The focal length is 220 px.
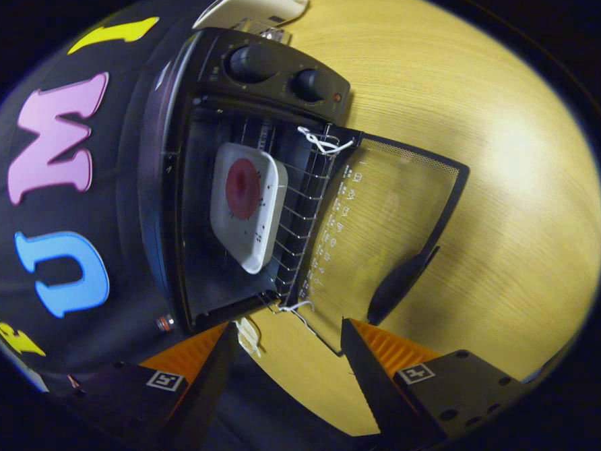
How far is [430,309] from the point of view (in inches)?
7.44

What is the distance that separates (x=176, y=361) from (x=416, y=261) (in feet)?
0.72

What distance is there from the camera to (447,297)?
0.18m

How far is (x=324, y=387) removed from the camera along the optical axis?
0.28 meters

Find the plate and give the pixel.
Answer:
(248,203)

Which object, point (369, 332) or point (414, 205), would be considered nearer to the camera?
point (369, 332)

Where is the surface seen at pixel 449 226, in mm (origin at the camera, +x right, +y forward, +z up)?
(147, 176, 0)

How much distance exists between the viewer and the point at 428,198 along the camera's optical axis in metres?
0.18

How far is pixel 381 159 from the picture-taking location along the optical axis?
0.21 metres

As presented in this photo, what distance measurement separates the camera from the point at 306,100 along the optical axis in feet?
0.55

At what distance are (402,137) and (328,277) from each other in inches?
8.19

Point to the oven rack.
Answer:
[299, 207]

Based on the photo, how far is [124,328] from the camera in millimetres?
507

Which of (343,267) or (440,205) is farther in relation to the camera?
(343,267)

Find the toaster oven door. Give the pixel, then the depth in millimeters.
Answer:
[383, 227], 217 millimeters

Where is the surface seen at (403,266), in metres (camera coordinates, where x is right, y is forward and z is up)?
(0.107, 0.204, -0.048)

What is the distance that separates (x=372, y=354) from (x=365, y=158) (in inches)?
8.34

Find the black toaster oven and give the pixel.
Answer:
(228, 187)

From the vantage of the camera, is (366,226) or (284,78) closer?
(284,78)

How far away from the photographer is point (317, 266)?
0.909ft

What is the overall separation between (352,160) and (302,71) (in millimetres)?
127
